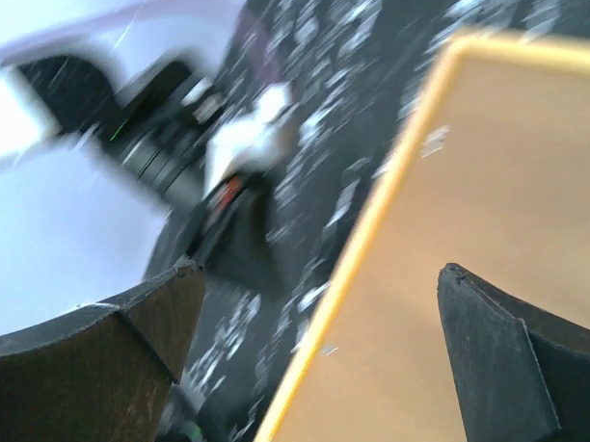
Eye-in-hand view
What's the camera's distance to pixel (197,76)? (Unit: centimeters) 38.0 centimeters
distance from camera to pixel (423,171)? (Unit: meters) 0.349 meters
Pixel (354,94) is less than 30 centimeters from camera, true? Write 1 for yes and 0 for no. 0
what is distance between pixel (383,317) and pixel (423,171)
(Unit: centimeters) 12.9 centimeters
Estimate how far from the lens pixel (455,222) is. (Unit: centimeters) 31.9 centimeters
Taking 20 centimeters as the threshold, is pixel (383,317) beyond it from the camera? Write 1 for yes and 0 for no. 1
